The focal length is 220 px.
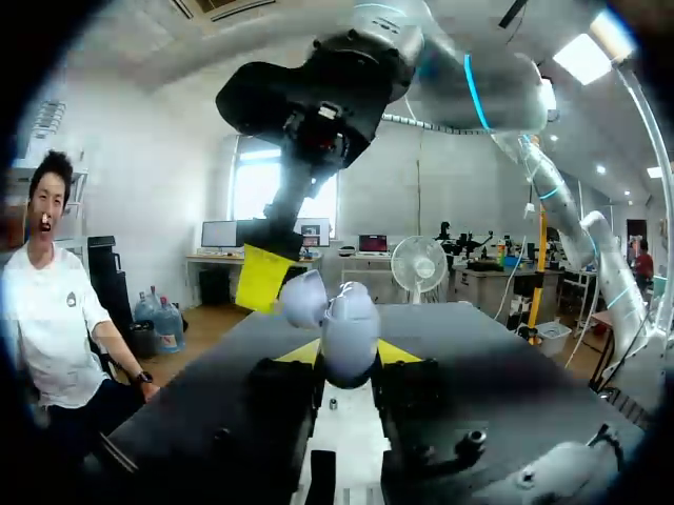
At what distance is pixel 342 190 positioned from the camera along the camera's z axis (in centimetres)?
282.4

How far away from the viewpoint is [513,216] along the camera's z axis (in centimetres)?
259.5

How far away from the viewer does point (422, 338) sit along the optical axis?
0.443m

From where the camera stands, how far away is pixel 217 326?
1980 millimetres

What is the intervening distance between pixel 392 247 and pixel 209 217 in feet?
8.674

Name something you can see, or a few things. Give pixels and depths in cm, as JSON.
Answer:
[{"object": "earbud case", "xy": [344, 331], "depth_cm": 8.0}]

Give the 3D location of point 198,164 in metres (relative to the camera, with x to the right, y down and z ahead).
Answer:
(-2.065, -1.293, 2.384)

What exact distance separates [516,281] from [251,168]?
3.551 meters

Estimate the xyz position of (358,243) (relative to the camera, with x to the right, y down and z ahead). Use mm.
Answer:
(150, -176, 2822)

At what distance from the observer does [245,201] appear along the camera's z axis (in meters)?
2.962

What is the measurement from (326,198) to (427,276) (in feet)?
6.919

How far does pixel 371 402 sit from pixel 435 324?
330mm

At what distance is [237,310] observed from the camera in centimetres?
252.8

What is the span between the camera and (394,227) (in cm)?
280.0

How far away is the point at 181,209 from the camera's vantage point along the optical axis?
7.151 ft

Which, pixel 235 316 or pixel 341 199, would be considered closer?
pixel 235 316

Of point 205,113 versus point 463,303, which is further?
point 205,113

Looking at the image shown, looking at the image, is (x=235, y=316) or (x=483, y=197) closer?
(x=235, y=316)
